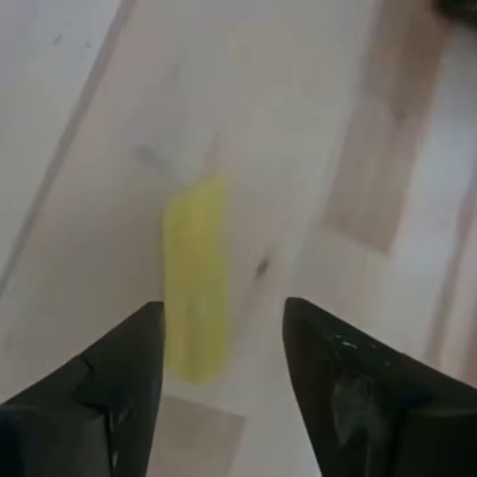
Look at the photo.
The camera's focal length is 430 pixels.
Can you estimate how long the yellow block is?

6.6 centimetres

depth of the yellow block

14.5 centimetres

